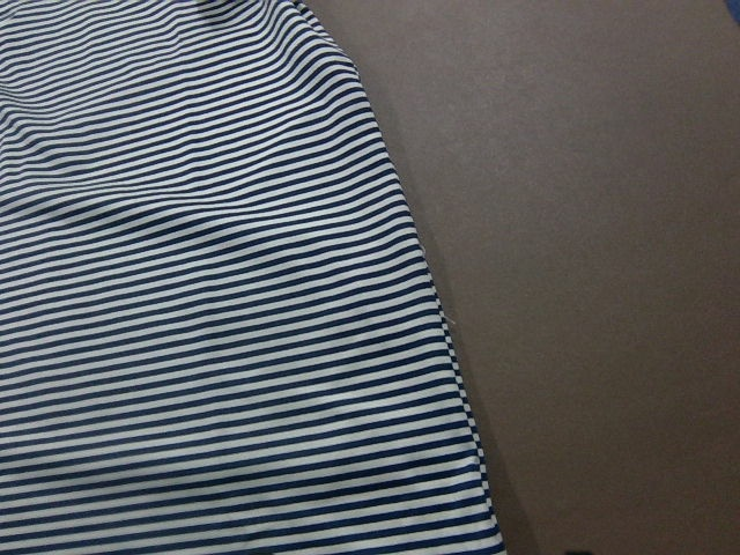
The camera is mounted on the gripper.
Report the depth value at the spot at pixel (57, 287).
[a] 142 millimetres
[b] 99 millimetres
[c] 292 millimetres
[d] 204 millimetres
c

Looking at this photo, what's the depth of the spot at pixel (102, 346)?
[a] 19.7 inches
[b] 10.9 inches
b

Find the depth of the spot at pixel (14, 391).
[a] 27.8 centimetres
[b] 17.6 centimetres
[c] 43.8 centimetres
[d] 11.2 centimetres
a

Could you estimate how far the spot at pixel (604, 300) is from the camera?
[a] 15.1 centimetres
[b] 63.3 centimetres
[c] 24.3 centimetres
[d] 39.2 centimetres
c

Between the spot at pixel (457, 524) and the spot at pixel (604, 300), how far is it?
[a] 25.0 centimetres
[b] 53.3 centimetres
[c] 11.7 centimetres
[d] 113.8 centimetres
c

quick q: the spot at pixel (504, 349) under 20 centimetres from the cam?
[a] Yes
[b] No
b

